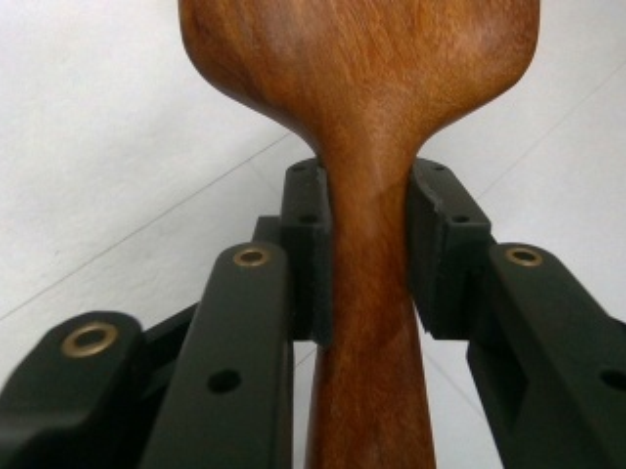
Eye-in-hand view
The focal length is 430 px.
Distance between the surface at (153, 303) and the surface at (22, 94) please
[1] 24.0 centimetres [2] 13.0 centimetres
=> [2] 13.0 centimetres
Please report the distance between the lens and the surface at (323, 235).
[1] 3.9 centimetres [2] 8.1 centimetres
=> [2] 8.1 centimetres
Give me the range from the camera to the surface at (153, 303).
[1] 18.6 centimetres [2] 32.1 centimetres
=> [1] 18.6 centimetres
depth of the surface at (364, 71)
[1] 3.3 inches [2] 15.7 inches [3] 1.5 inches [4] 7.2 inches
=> [1] 3.3 inches
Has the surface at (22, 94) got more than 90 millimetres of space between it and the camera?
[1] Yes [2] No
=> [1] Yes
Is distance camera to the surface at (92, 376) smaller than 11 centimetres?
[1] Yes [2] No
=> [1] Yes
